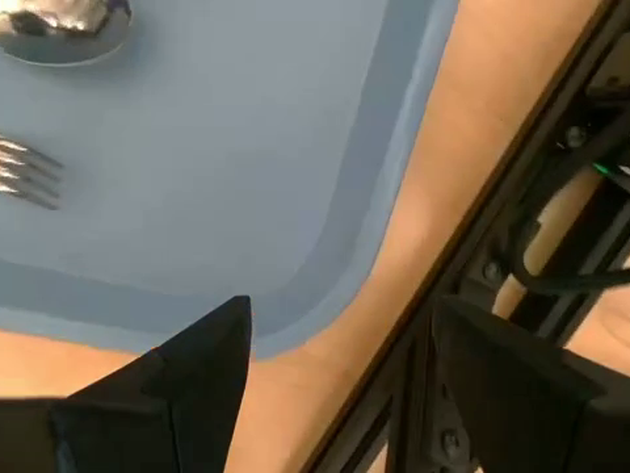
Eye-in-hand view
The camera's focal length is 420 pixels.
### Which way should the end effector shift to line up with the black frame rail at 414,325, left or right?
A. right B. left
A. right

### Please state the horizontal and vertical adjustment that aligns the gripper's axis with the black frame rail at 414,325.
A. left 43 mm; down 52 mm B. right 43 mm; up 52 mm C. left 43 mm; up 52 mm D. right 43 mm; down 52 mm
D. right 43 mm; down 52 mm

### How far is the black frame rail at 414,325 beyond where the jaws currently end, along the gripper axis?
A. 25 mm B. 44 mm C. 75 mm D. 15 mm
C. 75 mm

